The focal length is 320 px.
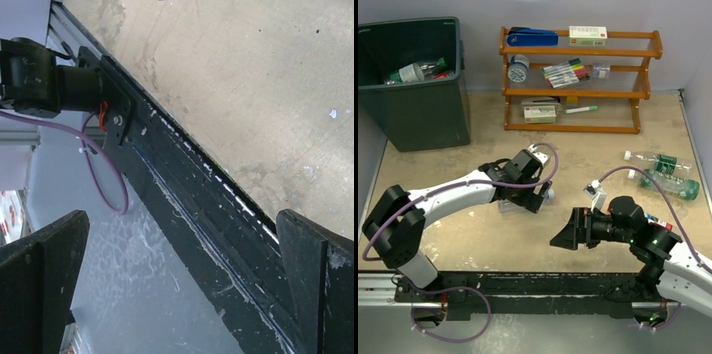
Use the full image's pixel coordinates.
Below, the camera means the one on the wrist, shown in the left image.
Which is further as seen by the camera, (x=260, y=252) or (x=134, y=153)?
(x=134, y=153)

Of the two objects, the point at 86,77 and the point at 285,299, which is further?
the point at 86,77

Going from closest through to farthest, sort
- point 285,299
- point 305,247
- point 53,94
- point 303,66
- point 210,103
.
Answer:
point 305,247
point 303,66
point 285,299
point 210,103
point 53,94

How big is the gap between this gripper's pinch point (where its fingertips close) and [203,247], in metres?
0.183

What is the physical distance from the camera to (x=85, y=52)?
51.8 cm

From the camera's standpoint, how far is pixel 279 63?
24.8cm

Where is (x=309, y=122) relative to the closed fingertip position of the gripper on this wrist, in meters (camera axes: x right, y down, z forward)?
(0.095, -0.058, 0.082)

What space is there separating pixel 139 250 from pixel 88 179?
18.5 cm

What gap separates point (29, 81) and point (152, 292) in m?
0.301

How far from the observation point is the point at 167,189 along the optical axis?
36.9 centimetres

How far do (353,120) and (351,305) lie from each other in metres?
0.160

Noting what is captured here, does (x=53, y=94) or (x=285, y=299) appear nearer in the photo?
(x=285, y=299)

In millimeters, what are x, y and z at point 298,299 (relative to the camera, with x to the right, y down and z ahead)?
(47, 48, 121)

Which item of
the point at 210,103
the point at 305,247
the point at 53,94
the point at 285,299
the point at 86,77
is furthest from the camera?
the point at 86,77

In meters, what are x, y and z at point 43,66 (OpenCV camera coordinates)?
(-0.164, -0.136, 0.397)

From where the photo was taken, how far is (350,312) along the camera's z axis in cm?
8.2

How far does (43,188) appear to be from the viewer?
770mm

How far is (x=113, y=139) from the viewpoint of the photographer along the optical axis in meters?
0.455

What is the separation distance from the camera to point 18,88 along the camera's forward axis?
1.233 ft

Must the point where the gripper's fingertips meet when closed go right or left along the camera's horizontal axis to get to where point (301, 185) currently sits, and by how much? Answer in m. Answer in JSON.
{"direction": "right", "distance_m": 0.093}

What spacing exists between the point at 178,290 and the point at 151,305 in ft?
0.239

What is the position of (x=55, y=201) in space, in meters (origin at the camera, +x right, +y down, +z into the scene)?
(-0.267, 0.055, 0.706)

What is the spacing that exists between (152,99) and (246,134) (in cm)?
16.4

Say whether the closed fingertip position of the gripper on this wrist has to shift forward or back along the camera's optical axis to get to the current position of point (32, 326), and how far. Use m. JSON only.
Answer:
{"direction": "back", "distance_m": 0.054}

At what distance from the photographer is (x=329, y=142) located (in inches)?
8.68

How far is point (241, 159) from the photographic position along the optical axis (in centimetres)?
28.6

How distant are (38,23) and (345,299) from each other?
29.34 inches
